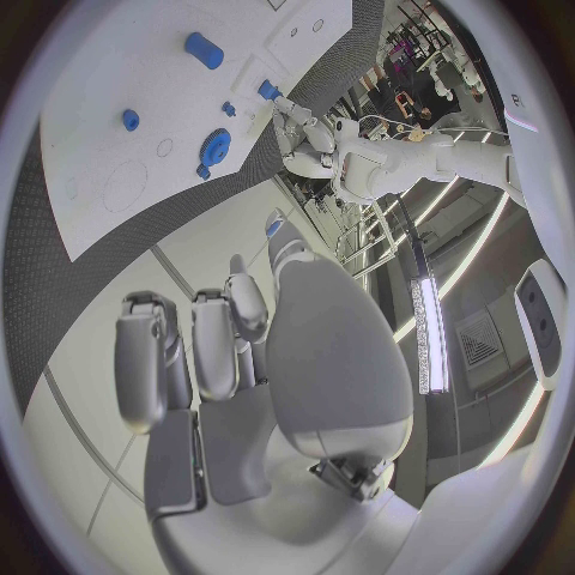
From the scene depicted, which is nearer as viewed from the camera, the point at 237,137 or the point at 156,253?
the point at 237,137

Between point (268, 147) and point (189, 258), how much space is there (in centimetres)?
85.4

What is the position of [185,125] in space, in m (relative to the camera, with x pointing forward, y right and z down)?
(0.145, -0.124, -0.166)

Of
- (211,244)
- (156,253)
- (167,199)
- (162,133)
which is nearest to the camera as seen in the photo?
(162,133)

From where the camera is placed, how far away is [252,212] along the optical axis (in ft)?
3.804

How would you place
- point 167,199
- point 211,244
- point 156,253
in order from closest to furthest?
point 167,199 → point 156,253 → point 211,244

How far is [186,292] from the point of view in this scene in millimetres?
986

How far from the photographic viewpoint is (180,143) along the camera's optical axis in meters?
0.162

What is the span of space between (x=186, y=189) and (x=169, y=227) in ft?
0.293

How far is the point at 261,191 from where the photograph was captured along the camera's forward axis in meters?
1.158

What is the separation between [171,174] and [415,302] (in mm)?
772

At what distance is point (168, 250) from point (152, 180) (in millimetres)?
951

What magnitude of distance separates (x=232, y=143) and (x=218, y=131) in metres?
0.071

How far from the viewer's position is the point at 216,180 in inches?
13.38

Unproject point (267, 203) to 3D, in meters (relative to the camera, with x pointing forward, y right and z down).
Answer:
(1.197, -0.110, -0.524)

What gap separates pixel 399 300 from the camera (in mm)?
2140

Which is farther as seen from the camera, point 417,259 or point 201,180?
point 417,259

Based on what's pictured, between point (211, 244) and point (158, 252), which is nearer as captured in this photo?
point (158, 252)

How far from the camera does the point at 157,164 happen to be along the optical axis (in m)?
0.155

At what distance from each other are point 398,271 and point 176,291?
10.255ft

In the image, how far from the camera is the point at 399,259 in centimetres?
249.5

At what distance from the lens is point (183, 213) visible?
323 millimetres

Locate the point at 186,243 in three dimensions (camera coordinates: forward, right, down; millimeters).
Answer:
(992, -661, -238)
